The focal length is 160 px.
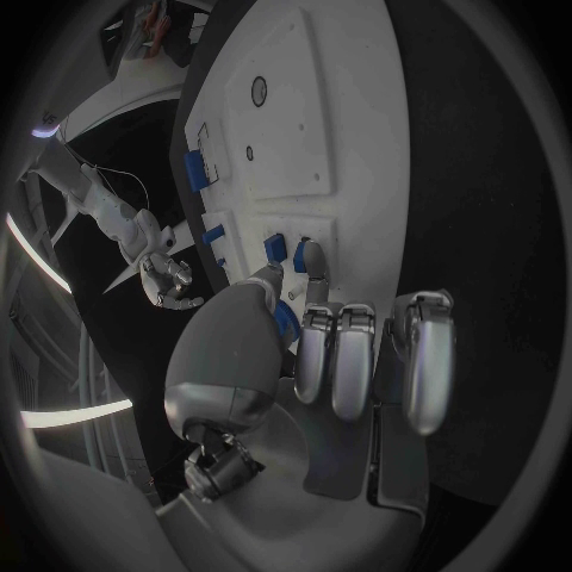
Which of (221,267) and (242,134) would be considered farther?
(221,267)

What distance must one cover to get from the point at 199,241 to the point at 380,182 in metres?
0.582

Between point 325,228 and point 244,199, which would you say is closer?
point 325,228

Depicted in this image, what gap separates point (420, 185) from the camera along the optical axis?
0.062 meters

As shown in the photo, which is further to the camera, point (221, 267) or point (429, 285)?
point (221, 267)

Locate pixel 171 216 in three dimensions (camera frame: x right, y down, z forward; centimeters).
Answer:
(-110.3, -54.4, 122.7)

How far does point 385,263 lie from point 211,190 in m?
0.290

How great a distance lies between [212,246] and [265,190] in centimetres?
25.2

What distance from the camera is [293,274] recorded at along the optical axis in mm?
183

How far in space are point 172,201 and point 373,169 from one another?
1.692 metres

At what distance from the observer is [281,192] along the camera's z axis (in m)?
0.127

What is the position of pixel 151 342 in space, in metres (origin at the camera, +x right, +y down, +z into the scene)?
(-1.136, 0.364, 1.032)

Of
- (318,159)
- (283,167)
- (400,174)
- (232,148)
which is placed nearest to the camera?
(400,174)

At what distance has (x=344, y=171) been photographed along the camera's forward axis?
8.9 cm

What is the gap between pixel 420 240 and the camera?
7.6 centimetres

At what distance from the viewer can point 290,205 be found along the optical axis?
0.139 metres

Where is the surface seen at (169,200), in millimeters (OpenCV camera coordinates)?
(-1092, -648, 1170)

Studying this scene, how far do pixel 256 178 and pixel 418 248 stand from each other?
0.473 ft

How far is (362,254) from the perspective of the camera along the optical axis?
107 millimetres

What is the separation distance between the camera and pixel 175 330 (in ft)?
3.875

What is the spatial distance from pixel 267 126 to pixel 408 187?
10.8 cm

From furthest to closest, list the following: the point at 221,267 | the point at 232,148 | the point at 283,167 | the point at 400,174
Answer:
the point at 221,267 → the point at 232,148 → the point at 283,167 → the point at 400,174

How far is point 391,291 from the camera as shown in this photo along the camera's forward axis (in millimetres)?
101
